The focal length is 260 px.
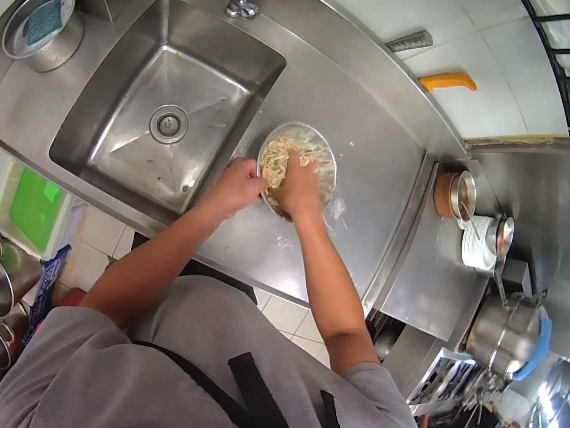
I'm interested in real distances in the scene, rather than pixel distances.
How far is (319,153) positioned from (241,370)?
444 millimetres

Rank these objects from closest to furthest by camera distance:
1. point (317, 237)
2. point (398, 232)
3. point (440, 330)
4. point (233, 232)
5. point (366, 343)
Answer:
point (366, 343), point (317, 237), point (233, 232), point (398, 232), point (440, 330)

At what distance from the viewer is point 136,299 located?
30.0cm

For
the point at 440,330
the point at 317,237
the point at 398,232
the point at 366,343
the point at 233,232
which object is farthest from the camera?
the point at 440,330

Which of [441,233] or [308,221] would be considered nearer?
[308,221]

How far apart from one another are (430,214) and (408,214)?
0.276ft

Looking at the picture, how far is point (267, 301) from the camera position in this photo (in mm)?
1463

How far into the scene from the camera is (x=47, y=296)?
944 millimetres

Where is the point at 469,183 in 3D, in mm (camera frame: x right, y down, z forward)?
(616, -102, 708)

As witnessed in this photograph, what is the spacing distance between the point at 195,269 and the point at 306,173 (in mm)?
285

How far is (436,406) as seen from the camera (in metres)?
1.196

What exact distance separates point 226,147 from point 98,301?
0.564 m

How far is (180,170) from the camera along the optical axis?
2.375 feet

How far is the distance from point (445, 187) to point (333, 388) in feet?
2.316

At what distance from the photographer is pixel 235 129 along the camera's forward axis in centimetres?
73.0

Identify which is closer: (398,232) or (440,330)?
(398,232)

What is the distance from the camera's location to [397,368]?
3.764ft

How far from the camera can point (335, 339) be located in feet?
1.269

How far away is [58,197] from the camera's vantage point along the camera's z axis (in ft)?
2.050

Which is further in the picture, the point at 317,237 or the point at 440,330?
the point at 440,330

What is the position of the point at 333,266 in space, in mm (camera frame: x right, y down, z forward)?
(80, 84, 412)

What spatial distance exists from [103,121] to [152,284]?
0.559 metres

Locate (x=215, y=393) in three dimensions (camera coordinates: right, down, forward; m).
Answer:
(-0.057, 0.160, 0.188)
